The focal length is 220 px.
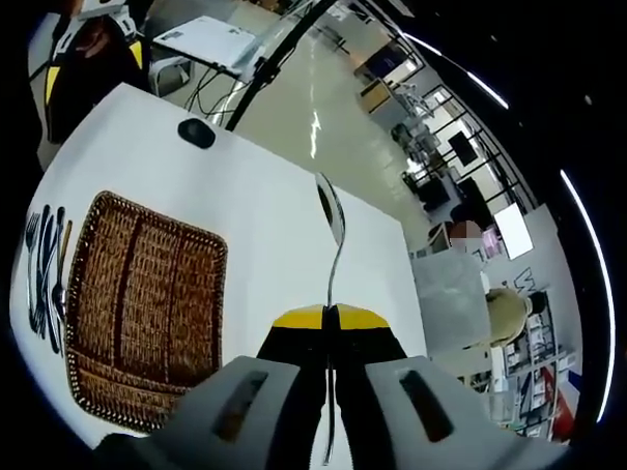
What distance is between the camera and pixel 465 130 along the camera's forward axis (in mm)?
3954

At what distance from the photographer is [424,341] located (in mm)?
690

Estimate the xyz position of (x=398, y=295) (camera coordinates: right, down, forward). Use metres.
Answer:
(0.288, 0.215, 0.697)

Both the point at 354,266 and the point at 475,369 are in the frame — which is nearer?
the point at 354,266

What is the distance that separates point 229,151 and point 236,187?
0.350 feet

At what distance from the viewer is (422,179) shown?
4180 mm

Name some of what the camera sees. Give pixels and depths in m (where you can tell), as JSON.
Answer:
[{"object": "spoon", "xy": [335, 225]}, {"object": "white desk", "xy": [284, 230], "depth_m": 0.509}]

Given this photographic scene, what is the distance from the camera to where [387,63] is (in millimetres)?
4342

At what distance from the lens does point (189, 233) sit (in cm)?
33.0

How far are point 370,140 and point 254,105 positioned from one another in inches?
94.64

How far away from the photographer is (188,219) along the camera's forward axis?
37.0 cm

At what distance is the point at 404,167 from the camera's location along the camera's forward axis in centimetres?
430.2

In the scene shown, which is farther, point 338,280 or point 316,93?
point 316,93

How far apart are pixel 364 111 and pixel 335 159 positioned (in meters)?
2.55

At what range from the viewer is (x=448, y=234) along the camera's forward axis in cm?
146.6

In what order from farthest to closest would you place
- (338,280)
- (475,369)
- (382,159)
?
(382,159)
(475,369)
(338,280)

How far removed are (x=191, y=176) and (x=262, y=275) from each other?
25.5cm

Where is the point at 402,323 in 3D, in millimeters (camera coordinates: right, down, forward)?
(291, 305, 650)
